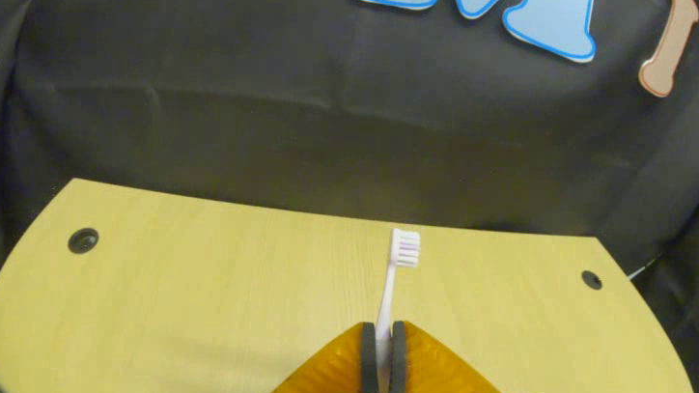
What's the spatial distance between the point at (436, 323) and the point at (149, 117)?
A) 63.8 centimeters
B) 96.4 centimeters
A)
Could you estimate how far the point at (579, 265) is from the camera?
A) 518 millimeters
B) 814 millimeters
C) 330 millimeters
A)
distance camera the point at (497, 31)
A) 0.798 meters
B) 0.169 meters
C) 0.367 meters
C)
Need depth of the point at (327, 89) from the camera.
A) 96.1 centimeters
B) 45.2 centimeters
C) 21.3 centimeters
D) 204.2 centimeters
B)
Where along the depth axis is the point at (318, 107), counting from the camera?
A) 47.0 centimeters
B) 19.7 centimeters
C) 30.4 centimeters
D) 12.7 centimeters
A)
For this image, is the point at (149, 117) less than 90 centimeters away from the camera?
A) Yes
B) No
A)
